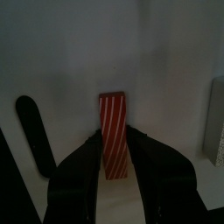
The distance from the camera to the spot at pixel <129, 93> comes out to 124mm.
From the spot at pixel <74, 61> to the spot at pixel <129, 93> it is 52mm.
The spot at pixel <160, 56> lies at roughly 115mm from the camera.
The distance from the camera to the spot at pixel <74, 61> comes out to 115mm.
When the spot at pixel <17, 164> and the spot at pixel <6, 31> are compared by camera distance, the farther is the spot at pixel <17, 164>.
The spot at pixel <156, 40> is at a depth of 111mm.
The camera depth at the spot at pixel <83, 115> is 130mm.
